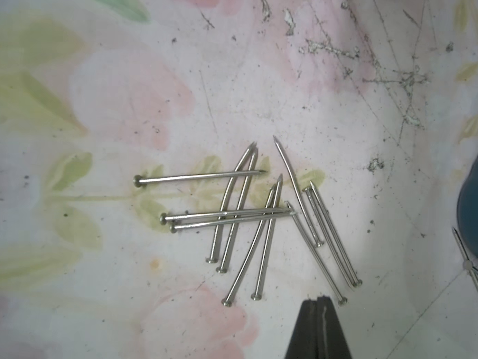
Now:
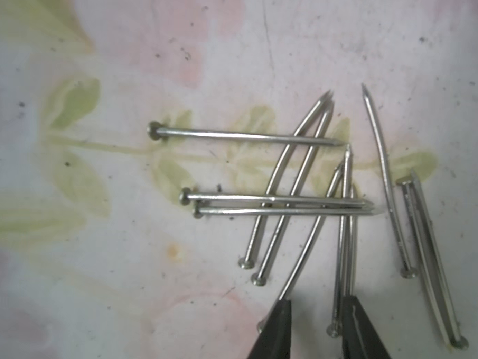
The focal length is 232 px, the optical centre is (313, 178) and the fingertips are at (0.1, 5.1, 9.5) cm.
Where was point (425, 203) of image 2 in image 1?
[322, 199]
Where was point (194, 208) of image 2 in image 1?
[170, 226]
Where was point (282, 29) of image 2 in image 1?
[219, 109]
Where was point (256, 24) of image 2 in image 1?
[203, 107]
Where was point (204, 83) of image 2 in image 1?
[170, 146]
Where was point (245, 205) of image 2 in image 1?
[206, 220]
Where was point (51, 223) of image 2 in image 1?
[50, 262]
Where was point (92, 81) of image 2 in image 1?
[86, 154]
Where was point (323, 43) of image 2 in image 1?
[246, 114]
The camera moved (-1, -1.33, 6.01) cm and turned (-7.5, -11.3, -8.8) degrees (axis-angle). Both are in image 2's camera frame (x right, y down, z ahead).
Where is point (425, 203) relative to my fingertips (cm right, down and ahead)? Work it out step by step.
Same point in image 1: (322, 199)
Lens distortion: small
Without the rotation = (322, 199) rotated by (7.5, 11.3, 8.8) degrees = (367, 173)
Shift in x = 367 - 425 = -58 px
Pixels from centre = 367 - 313 = 54 px
Depth = (focal length * move right - pixels from centre * move ahead) / shift = (232 * (-1) - 54 * 6.01) / (-58) = (-232 - 324.54) / (-58) = -556.54 / (-58) = 9.6 cm
Right of the camera = (x - centre x) * depth / focal length = (425 - 313) * 9.6 / 232 = 4.6 cm
Down from the camera = (y - centre y) * depth / focal length = (203 - 178) * 9.6 / 232 = 1.0 cm
Offset = (right, down, depth) - fingertips = (4.6, 1.0, 9.6) - (0.1, 5.1, 9.5) = (4.5, -4.1, 0.1) cm
Between the fingers? no
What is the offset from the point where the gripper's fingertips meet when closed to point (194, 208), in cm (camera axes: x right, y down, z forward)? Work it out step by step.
Same point in image 1: (170, 226)
Lens distortion: small
Without the rotation = (170, 226) rotated by (7.5, 11.3, 8.8) degrees = (225, 175)
Shift in y = 175 - 208 = -33 px
Pixels from centre = 175 - 178 = -3 px
Depth = (focal length * move down - pixels from centre * move ahead) / shift = (232 * (-1.33) - (-3) * 6.01) / (-33) = (-308.56 - (-18.03)) / (-33) = -290.53 / (-33) = 8.8 cm
Right of the camera = (x - centre x) * depth / focal length = (194 - 313) * 8.8 / 232 = -4.5 cm
Down from the camera = (y - centre y) * depth / focal length = (208 - 178) * 8.8 / 232 = 1.1 cm
Offset = (right, down, depth) - fingertips = (-4.5, 1.1, 8.8) - (0.1, 5.1, 9.5) = (-4.6, -4.0, -0.7) cm
Between the fingers? no
